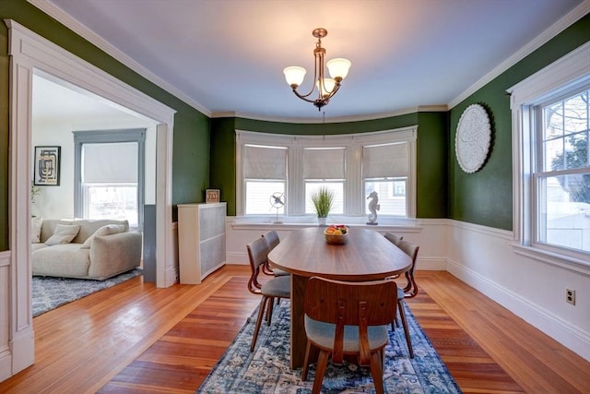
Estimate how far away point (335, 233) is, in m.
2.266
